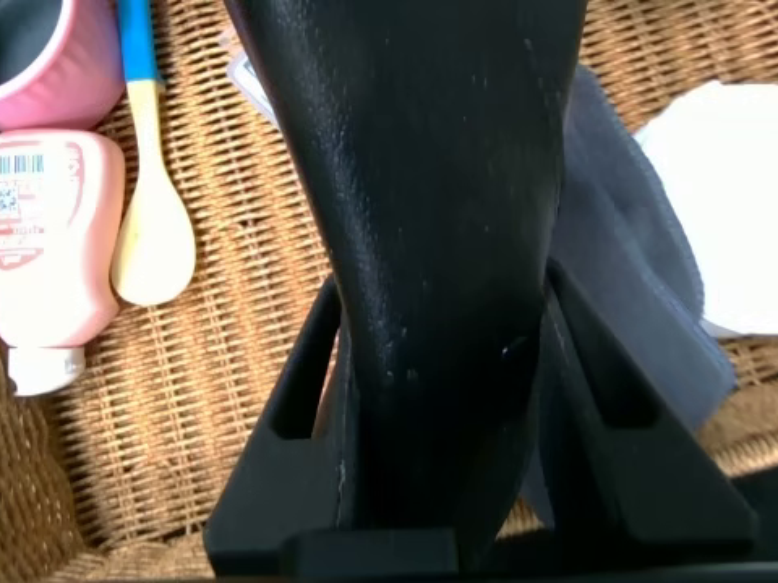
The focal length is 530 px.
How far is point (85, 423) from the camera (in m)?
0.24
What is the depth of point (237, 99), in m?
0.25
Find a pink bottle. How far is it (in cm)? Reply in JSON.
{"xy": [55, 167], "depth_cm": 21.7}
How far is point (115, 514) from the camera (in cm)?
24.0
